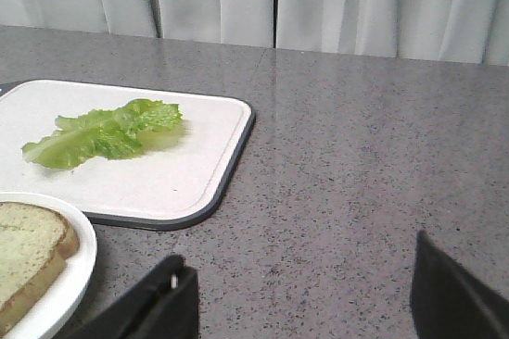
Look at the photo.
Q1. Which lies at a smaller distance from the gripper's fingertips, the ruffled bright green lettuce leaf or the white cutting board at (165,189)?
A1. The white cutting board

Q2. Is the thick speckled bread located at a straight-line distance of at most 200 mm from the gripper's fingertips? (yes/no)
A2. No

